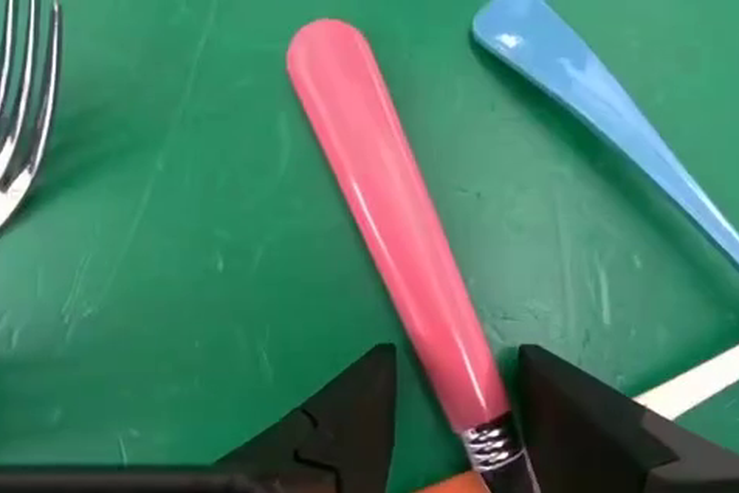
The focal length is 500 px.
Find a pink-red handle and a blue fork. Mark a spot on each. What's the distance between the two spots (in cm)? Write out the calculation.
Pink-red handle: pixel (338, 84), depth ≈ 10.2 cm
Blue fork: pixel (521, 31), depth ≈ 11.1 cm
Offset across the image ≈ 4.2 cm
Depth offset = 11.1 − 10.2 = 0.9 cm
Straight-line distance = √(offset across the image² + depth offset²) = √(4.2² + 0.9²) = 4.3 cm
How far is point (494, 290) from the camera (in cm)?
10.9
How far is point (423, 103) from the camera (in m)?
0.115
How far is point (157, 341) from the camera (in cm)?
10.7
